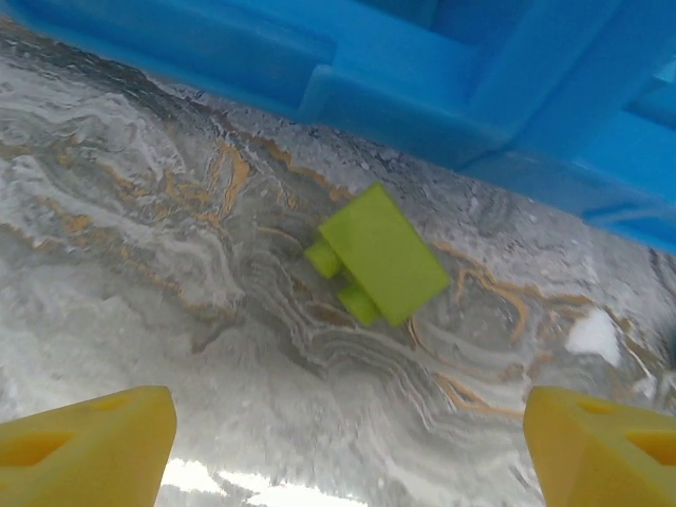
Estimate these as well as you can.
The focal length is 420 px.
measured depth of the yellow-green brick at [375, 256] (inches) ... 4.0
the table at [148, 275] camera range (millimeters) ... 124
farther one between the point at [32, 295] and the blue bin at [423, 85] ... point at [32, 295]
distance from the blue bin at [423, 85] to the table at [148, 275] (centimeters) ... 9.5
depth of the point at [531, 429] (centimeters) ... 9.1
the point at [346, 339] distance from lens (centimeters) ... 13.2
